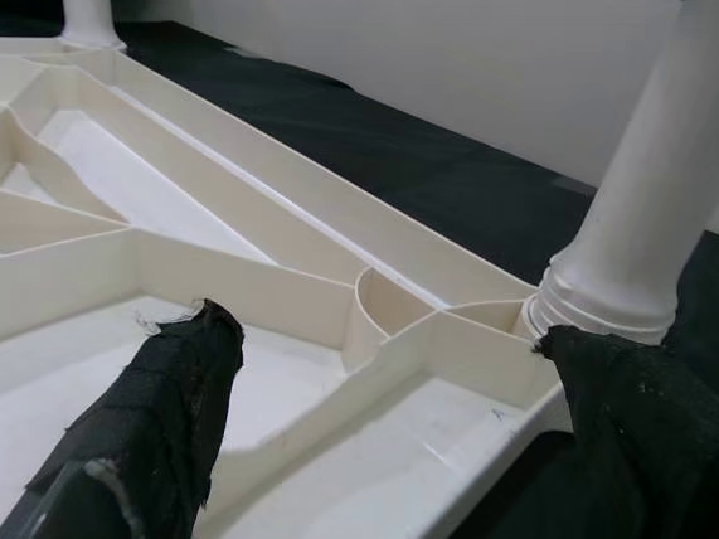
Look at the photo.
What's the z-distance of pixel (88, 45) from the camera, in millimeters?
426 millimeters, roughly.
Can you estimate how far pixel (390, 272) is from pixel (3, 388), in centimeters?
~16.3 centimeters
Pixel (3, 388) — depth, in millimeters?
Looks like 165 millimeters.
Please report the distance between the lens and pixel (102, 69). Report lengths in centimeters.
Roughly 42.9 centimeters.
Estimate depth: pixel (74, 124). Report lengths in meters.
About 0.366 meters from the camera.
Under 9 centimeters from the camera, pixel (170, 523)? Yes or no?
Yes
